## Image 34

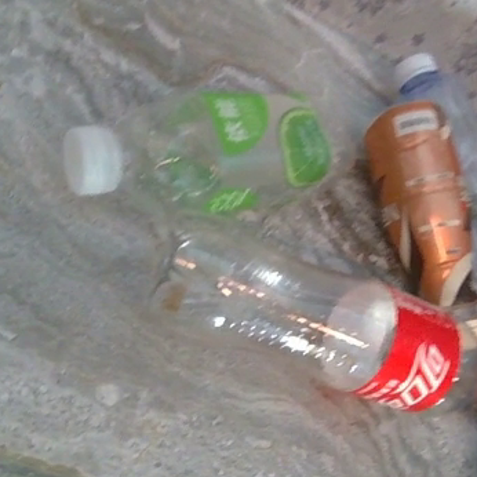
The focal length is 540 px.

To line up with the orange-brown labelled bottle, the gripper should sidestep right.
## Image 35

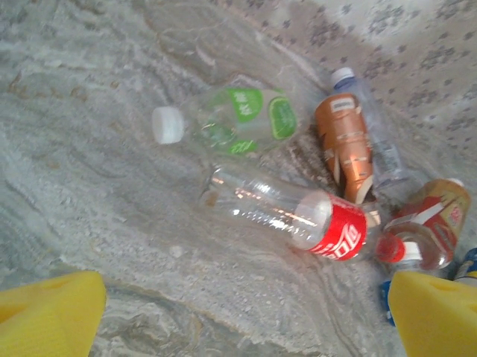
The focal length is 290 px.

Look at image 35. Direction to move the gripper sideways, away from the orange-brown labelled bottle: left.
